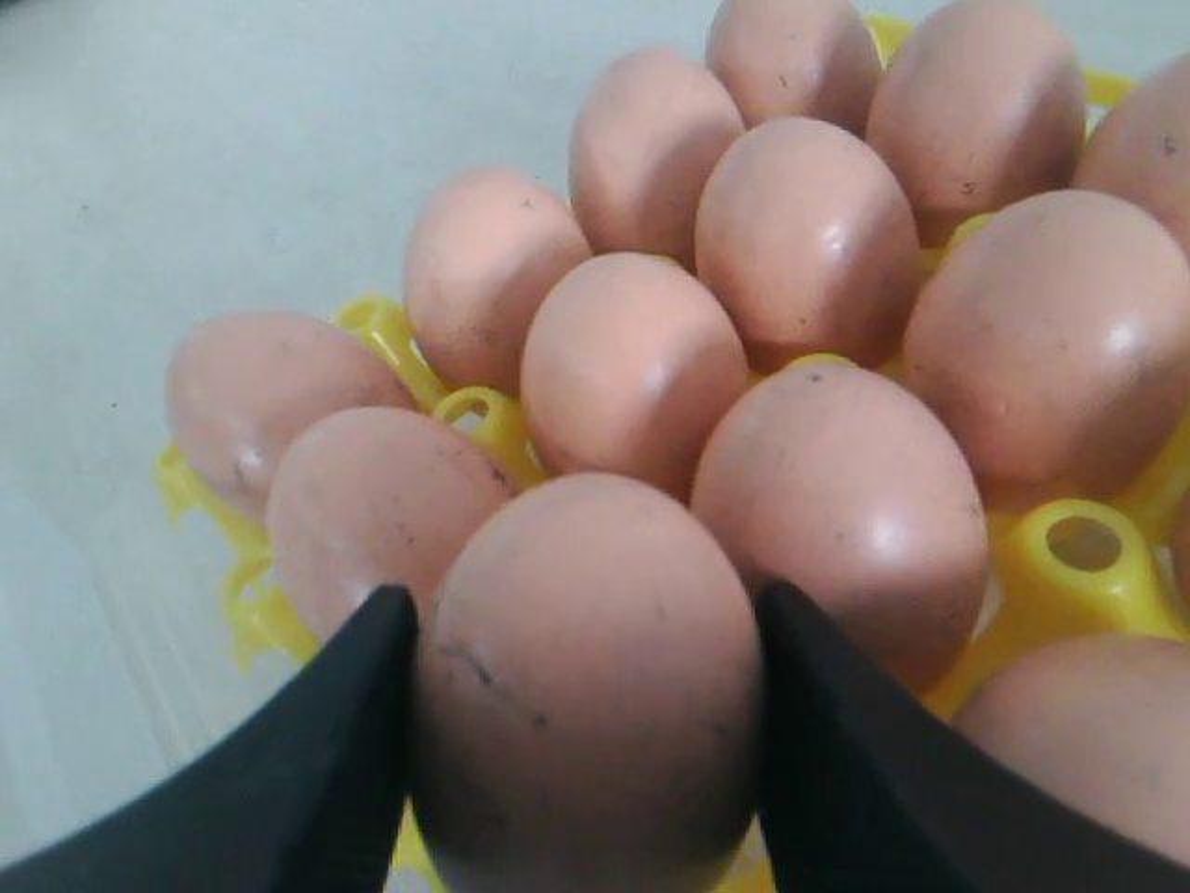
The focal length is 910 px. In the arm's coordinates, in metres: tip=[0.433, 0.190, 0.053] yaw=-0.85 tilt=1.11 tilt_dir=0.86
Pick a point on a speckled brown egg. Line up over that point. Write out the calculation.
Speckled brown egg: pixel (493, 242)
Going straight down, the gripper lands at: (587, 650)
Error right in the picture ≈ -0.019 m
Error up in the picture ≈ 0.089 m
Picture right, in the arm's axes = (cos(yaw), sin(yaw)) = (cos(-0.85), sin(-0.85)) = (0.660, -0.751)
Picture up, in the arm's axes = (-sin(yaw), cos(yaw)) = (0.751, 0.660)
Move = error right × picture right + error up × picture up = -0.019 × (0.660, -0.751) + 0.089 × (0.751, 0.660) = (0.054, 0.073) m
Goal = tip + move = (0.433, 0.190) + (0.054, 0.073) = (0.487, 0.263) m
Length of the move = √(0.054² + 0.073²) = 0.091 m
Already lined up (within 0.02 m)? 0.091 ≥ 0.02, so no
